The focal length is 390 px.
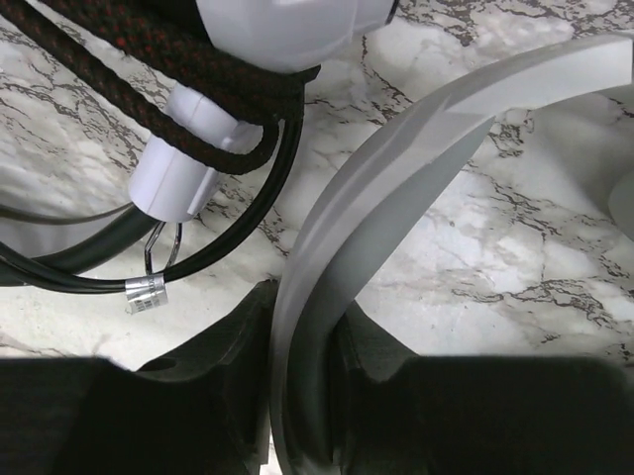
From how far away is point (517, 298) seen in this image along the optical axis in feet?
0.508

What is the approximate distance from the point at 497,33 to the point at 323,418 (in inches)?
5.23

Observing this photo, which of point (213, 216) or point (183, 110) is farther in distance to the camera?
point (213, 216)

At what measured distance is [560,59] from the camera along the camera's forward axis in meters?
0.075

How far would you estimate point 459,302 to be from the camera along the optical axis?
0.156 meters

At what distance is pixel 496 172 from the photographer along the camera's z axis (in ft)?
0.457

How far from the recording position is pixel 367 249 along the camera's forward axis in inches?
3.88

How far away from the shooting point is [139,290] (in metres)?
0.107

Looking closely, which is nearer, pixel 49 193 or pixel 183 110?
pixel 183 110

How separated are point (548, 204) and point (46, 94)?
183 mm

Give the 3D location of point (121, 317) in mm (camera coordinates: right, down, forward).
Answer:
(-82, 31, 159)

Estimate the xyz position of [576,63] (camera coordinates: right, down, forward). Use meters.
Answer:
(0.050, -0.035, 0.075)

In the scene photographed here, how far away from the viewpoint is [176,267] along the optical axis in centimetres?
11.1

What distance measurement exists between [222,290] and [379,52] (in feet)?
0.342

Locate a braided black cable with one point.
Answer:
(199,89)

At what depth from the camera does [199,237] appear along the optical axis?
5.83 inches

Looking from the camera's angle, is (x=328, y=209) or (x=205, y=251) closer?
(x=328, y=209)

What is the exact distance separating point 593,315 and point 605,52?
120 millimetres
